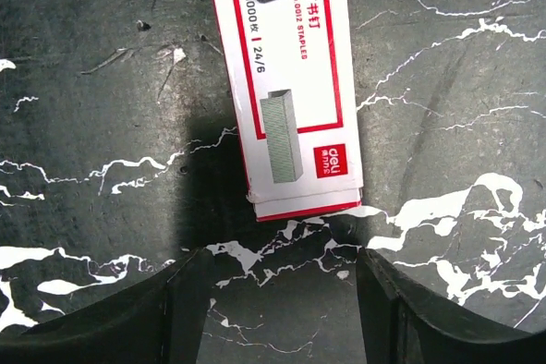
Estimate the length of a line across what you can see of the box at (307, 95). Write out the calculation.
Physical span ≈ 3.7 cm
Edges: (233, 102), (353, 91)
Span in the image = √((353 - 233)² + (102 - 91)²) = 121 px
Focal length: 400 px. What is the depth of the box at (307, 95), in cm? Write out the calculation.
Depth = focal length × physical span / span in the image = 400 × 3.7 / 121 = 12.2 cm
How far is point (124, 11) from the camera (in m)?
0.123
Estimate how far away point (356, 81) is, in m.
0.134
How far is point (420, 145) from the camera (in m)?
0.142
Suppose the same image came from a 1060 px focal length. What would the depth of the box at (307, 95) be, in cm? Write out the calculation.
Depth = focal length × physical span / span in the image = 1060 × 3.7 / 121 = 32.4 cm
